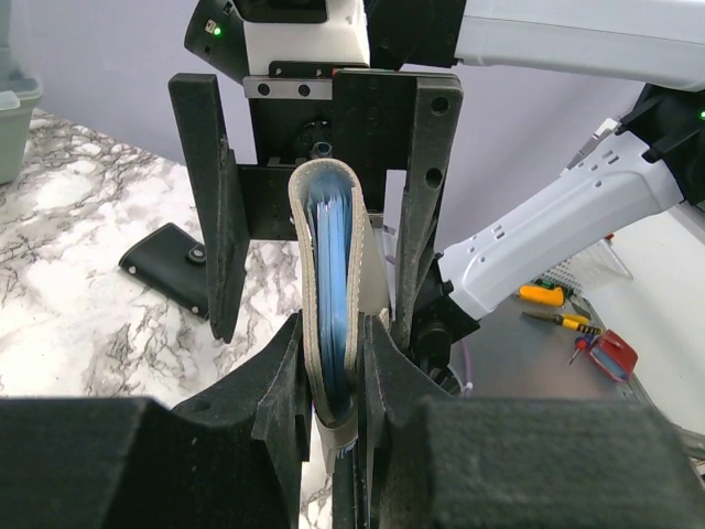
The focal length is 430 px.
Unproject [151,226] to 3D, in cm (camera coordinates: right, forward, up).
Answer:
(-23.7, 49.7, 5.0)

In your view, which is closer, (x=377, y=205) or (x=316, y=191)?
(x=316, y=191)

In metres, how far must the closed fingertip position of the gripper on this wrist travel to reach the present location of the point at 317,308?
0.027

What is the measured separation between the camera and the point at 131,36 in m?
0.534

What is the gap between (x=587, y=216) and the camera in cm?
34.7

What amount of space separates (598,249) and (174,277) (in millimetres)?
832

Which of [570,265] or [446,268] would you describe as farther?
[570,265]

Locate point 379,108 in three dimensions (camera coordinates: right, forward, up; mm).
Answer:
(11, 210, 78)

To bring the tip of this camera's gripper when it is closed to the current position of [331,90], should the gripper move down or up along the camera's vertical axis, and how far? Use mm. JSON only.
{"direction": "up", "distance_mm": 105}

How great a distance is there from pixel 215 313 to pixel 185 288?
25.2 centimetres

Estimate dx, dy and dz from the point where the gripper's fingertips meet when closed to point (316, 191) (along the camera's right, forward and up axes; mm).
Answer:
(-6, -5, 45)

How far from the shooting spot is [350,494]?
38.1cm

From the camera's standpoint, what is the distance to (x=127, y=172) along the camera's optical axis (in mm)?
546

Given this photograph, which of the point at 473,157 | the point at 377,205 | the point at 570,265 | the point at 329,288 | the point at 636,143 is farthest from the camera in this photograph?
the point at 570,265

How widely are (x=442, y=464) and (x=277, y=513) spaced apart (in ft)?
0.176

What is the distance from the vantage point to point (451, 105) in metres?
0.195

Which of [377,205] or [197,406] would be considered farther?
[377,205]

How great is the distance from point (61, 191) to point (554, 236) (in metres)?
0.508

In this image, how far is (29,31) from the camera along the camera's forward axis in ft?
1.222

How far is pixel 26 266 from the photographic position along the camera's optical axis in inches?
15.27

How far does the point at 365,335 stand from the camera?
119mm

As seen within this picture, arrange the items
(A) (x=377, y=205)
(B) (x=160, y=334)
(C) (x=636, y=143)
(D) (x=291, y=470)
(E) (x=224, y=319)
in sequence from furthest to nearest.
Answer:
(B) (x=160, y=334), (C) (x=636, y=143), (A) (x=377, y=205), (E) (x=224, y=319), (D) (x=291, y=470)

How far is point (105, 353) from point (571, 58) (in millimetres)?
419

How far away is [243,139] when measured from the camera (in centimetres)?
62.4

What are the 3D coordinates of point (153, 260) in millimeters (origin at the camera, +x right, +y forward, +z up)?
(-205, 435, 9)

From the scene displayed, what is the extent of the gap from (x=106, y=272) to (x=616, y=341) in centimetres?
82.4

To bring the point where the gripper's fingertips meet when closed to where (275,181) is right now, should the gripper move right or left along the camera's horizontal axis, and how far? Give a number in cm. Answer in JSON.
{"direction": "left", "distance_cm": 3.8}
